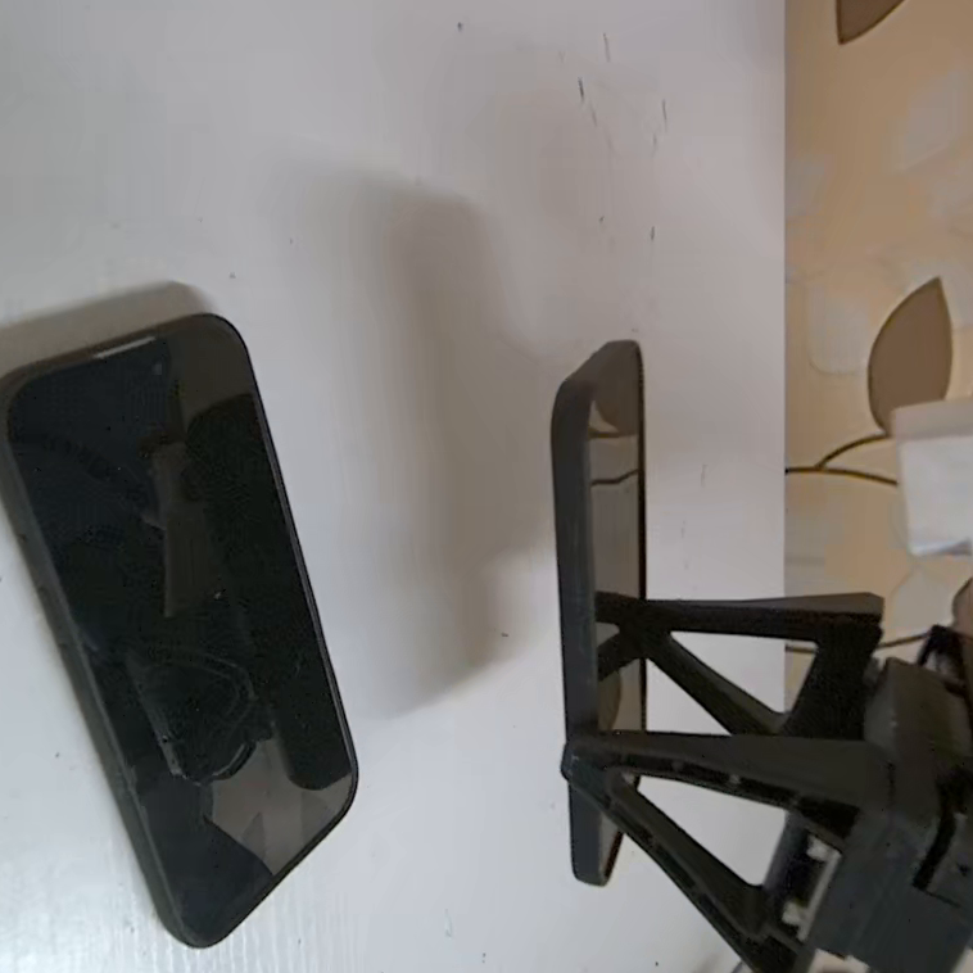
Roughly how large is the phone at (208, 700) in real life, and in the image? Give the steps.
Physical size ≈ 14.7 cm
Endpoints: (99, 347), (268, 893)
Size in pixels = √((268 − 99)² + (893 − 347)²) = 572 px
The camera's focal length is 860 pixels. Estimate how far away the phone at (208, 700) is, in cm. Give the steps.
Depth = focal length × physical size / size in pixels = 860 × 14.7 / 572 = 22.1 cm
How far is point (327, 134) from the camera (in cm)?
27.3
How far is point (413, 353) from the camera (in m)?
0.31
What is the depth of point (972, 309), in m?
0.64
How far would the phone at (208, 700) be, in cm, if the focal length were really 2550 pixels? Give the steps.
Depth = focal length × physical size / size in pixels = 2550 × 14.7 / 572 = 65.5 cm
